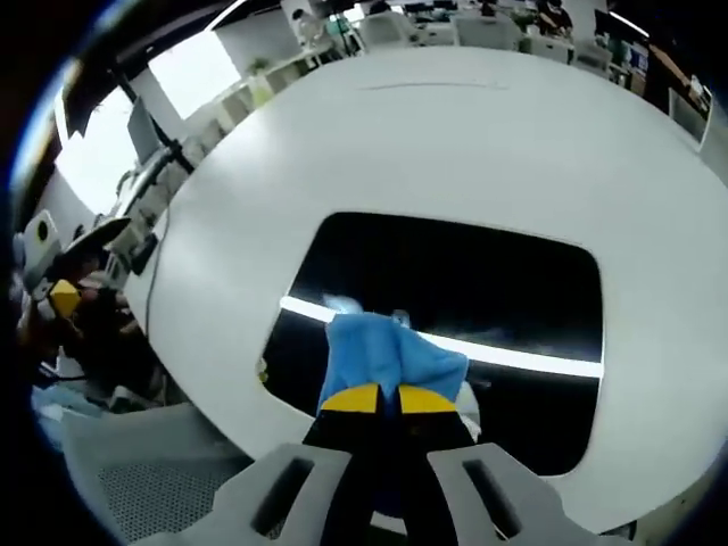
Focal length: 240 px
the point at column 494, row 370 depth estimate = 117 mm.
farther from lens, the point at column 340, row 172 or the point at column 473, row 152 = The point at column 340, row 172.
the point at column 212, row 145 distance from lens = 3369 mm.
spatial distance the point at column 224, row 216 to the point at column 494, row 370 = 347 mm.
